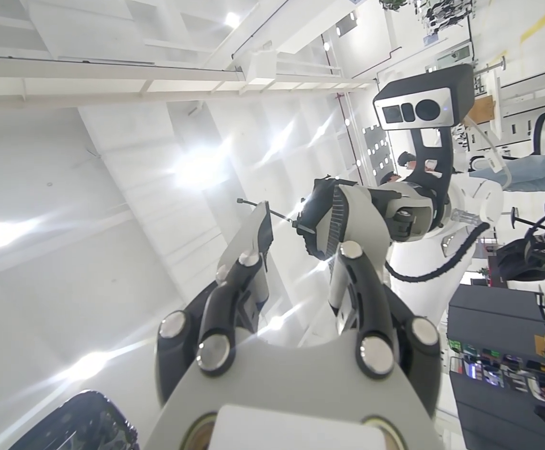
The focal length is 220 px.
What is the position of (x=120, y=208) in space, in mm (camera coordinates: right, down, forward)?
(-2740, -338, 4277)

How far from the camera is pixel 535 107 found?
180.1cm

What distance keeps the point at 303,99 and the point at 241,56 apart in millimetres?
2055

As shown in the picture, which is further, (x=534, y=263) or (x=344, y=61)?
(x=344, y=61)

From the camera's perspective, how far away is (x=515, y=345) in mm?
3420

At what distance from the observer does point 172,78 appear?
372.6 centimetres

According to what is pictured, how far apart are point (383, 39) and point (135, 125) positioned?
21.304 feet

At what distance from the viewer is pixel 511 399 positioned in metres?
3.449

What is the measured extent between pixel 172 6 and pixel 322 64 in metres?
4.160

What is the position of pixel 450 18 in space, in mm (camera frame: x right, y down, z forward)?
(4227, -4883, 4067)

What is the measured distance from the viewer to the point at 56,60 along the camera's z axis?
2.872 meters

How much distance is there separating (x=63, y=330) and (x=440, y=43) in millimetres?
9912

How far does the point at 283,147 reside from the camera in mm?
5675

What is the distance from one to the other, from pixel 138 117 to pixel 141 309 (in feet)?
11.879

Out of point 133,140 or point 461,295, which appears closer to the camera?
point 133,140

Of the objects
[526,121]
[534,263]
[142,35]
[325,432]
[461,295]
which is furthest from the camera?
[461,295]

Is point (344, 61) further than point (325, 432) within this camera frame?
Yes

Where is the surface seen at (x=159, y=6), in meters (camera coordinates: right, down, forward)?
(-1.935, -3.782, 3.547)

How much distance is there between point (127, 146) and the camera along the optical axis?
13.427 feet

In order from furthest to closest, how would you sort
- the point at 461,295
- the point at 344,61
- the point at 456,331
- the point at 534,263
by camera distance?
the point at 344,61
the point at 461,295
the point at 456,331
the point at 534,263

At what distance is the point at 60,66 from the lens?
2.918 meters

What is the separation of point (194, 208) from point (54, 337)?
9.378ft

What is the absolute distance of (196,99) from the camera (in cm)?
446.0
